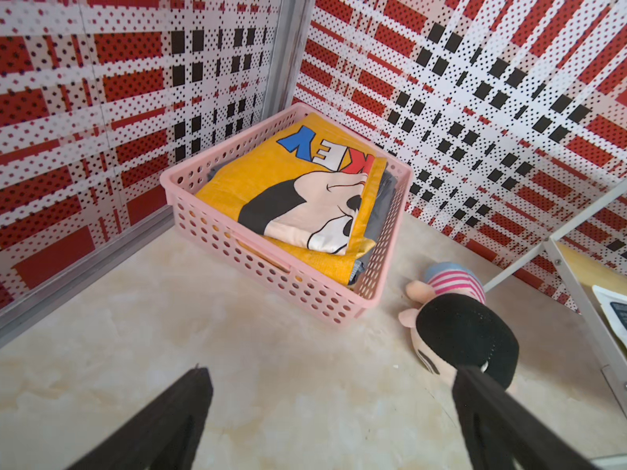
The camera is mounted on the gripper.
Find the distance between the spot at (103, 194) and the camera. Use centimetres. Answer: 31.1 cm.
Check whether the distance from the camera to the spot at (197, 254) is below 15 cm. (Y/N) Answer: N.
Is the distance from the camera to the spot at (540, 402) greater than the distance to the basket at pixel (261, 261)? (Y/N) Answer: Y.
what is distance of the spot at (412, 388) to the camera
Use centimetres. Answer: 30.2 cm.
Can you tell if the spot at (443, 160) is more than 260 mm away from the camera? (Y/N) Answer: Y.
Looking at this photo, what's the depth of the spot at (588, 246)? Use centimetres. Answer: 48.0 cm.
